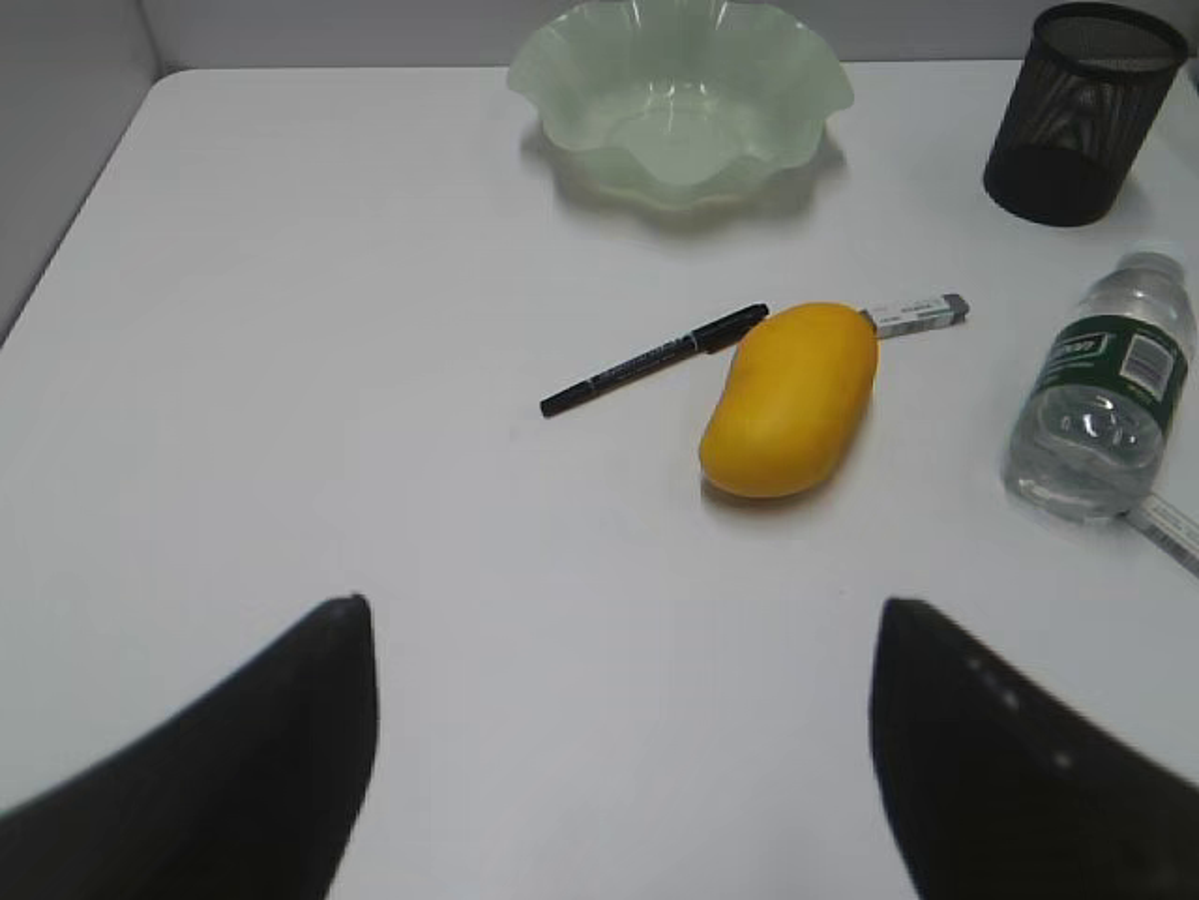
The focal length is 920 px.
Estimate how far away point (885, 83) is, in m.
0.682
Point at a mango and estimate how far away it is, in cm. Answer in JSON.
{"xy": [791, 398], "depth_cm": 40.1}
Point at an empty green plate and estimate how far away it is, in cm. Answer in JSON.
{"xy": [679, 98], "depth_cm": 65.7}
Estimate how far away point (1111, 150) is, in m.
0.527
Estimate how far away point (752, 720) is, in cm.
36.2
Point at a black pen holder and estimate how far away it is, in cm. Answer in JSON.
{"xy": [1081, 115], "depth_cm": 51.6}
